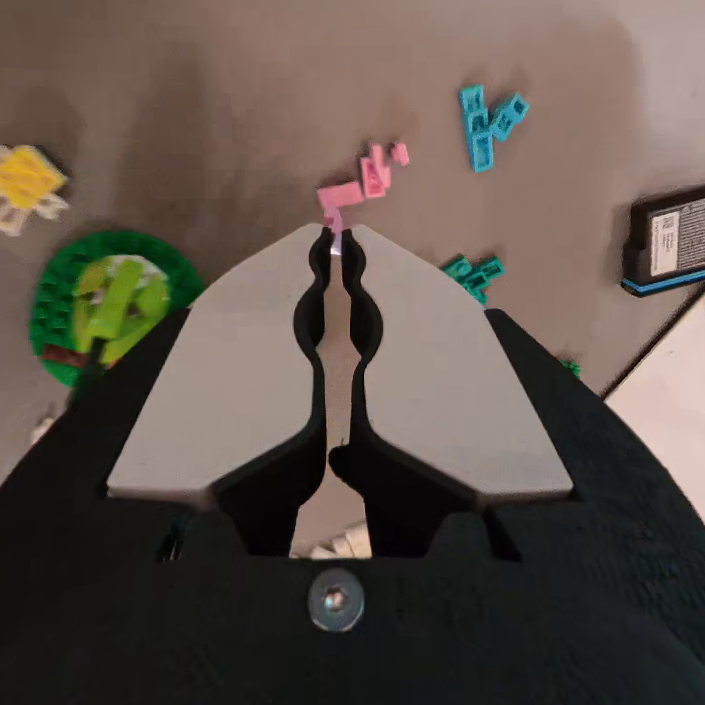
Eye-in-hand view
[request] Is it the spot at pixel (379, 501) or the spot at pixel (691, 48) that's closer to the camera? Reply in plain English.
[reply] Closer: the spot at pixel (379, 501)
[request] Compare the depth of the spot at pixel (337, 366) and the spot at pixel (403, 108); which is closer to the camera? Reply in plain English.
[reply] The closer one is the spot at pixel (403, 108).
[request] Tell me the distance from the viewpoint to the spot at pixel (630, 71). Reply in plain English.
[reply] It's roughly 17.7 cm from the lens.
